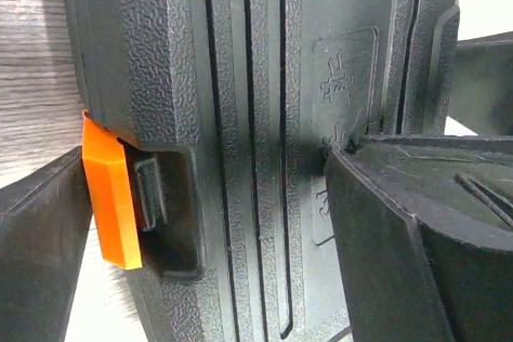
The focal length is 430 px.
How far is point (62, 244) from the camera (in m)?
0.104
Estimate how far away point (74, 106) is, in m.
0.159
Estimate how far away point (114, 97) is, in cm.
10.5
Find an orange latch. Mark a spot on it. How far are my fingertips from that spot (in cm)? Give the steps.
Where the fingertips would meet: pixel (209, 157), depth: about 14.9 cm
Orange latch: pixel (103, 153), depth: about 11.0 cm
Ahead = object depth - fingertip depth = 11.0 - 14.9 = -3.9 cm
Right of the fingertips: about -2.7 cm
Down from the fingertips: about -0.5 cm
Distance = sqrt(ahead^2 + right^2 + down^2) = sqrt((-3.9)^2 + (-2.7)^2 + (-0.5)^2) = 4.8 cm
